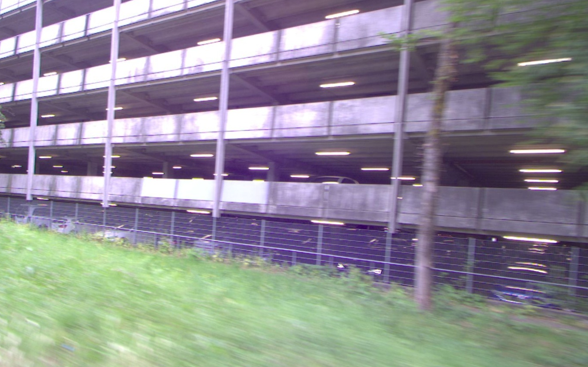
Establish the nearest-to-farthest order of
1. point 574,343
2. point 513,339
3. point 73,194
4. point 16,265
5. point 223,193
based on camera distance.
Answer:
1. point 16,265
2. point 513,339
3. point 574,343
4. point 223,193
5. point 73,194

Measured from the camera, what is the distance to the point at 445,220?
521 inches

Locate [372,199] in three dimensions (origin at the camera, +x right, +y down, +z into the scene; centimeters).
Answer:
(263, 54, 1452)

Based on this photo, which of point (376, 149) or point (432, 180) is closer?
point (432, 180)

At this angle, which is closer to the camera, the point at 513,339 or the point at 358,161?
the point at 513,339

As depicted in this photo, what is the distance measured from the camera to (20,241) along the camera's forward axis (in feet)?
23.4

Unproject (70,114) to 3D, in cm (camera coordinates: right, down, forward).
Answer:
(-1567, -466, 2956)

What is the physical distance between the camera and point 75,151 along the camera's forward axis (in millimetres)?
26617

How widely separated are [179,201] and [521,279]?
532 inches

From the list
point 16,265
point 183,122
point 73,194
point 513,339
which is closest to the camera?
point 16,265

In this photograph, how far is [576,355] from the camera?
7507 millimetres

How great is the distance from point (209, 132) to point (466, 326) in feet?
42.5

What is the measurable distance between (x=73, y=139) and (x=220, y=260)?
12.4m

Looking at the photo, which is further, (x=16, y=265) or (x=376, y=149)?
(x=376, y=149)

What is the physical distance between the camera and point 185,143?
63.2 ft

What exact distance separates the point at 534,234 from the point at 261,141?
32.4 ft

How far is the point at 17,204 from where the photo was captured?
2628 cm

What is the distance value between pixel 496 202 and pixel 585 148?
8143mm

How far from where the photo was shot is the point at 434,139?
1012 centimetres

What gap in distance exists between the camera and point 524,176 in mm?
23731

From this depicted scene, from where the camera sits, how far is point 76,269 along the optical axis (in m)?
5.81

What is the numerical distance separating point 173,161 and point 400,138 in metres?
15.4

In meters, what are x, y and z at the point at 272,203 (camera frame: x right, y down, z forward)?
(-0.83, 0.74, 16.43)
